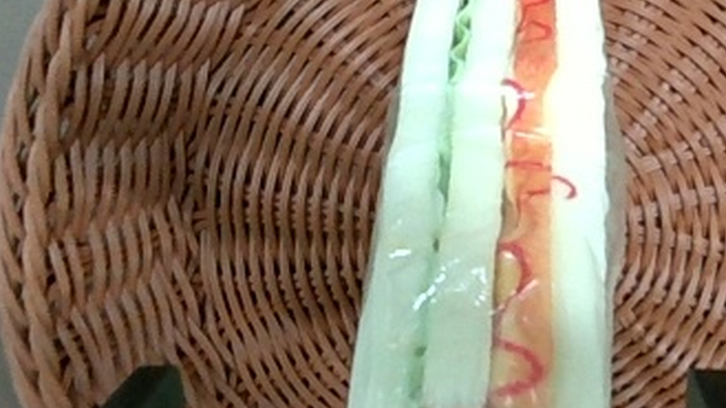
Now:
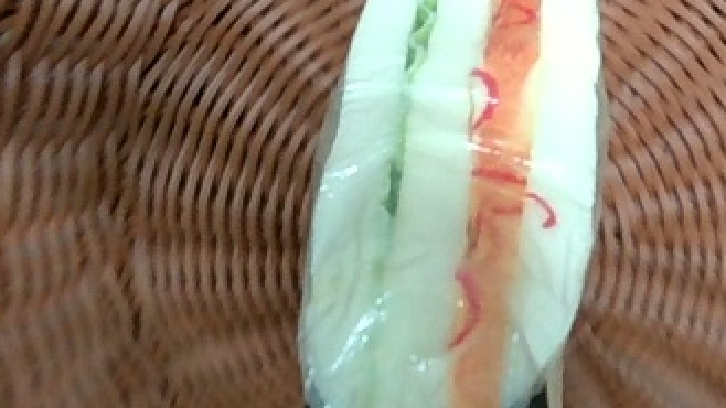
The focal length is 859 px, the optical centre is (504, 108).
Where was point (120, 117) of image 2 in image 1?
[189, 116]
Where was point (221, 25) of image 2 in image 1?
[285, 29]
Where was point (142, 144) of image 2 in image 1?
[209, 141]
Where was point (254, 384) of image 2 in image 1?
[314, 369]
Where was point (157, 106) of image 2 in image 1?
[224, 106]
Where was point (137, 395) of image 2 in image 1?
[203, 380]
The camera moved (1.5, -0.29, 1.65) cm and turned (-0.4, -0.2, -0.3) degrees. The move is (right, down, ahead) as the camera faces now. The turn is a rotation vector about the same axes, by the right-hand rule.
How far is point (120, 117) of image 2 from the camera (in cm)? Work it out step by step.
In image 1: (189, 116)
Lens distortion: small
Without the rotation = (189, 116) rotated by (0.4, 0.2, 0.3) degrees = (192, 108)
Disparity in x = 192 - 120 = 72 px
Pixels from centre = 192 - 504 = -312 px
Depth = (focal length * move right - pixels from centre * move ahead) / disparity = (859 * 1.5 - (-312) * 1.65) / 72 = (1288.5 - (-514.8)) / 72 = 1803.3 / 72 = 25.0 cm
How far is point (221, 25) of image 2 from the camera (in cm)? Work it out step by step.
In image 1: (285, 29)
Lens distortion: small
Without the rotation = (285, 29) rotated by (0.4, 0.2, 0.3) degrees = (288, 22)
Disparity in x = 288 - 221 = 67 px
Pixels from centre = 288 - 504 = -216 px
Depth = (focal length * move right - pixels from centre * move ahead) / disparity = (859 * 1.5 - (-216) * 1.65) / 67 = (1288.5 - (-356.4)) / 67 = 1644.9 / 67 = 24.6 cm
